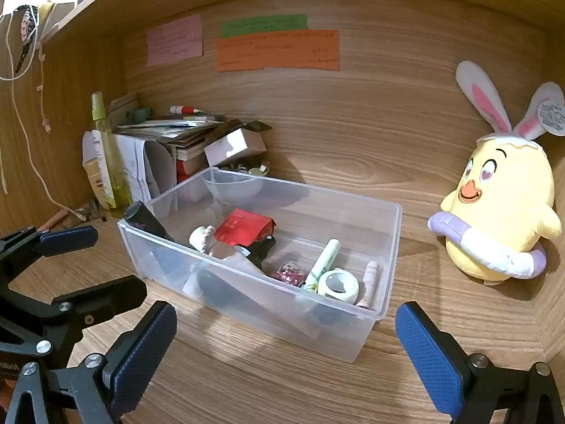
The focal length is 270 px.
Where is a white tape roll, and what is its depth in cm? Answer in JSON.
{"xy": [337, 283], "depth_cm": 24.8}
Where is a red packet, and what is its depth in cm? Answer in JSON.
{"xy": [242, 227], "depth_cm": 31.5}
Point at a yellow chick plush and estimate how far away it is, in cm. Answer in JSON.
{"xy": [492, 222], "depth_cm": 20.5}
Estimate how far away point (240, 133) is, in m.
0.361
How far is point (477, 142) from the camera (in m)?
0.248
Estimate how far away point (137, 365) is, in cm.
6.7
